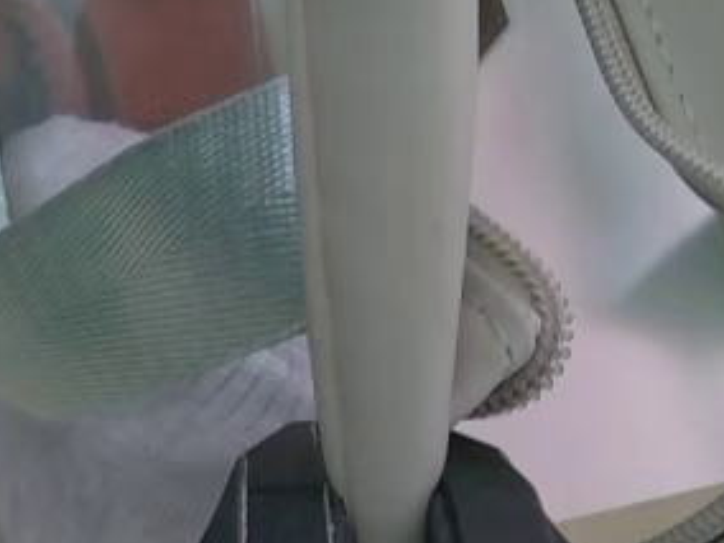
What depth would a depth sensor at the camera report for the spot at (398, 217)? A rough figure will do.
7 centimetres.
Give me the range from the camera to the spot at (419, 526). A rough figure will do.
7 centimetres.
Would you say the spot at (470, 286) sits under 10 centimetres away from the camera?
Yes.
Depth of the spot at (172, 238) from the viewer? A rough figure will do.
9 centimetres.
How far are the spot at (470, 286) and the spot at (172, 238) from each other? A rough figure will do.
3 centimetres.
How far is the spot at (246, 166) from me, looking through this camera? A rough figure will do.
8 centimetres.
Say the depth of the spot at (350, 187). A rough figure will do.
7 centimetres.
